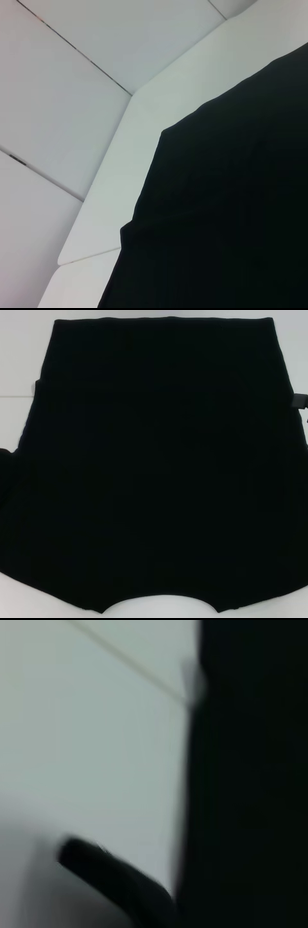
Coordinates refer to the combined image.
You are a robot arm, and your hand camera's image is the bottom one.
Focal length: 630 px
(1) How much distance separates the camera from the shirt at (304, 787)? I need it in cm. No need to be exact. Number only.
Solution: 45
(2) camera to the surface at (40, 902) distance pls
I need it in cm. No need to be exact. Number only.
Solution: 26
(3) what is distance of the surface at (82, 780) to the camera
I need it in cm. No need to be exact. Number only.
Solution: 31
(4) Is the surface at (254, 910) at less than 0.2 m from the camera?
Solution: no
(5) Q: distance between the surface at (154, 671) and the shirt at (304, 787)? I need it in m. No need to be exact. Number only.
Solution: 0.14
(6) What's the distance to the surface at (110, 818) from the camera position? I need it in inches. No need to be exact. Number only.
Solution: 12
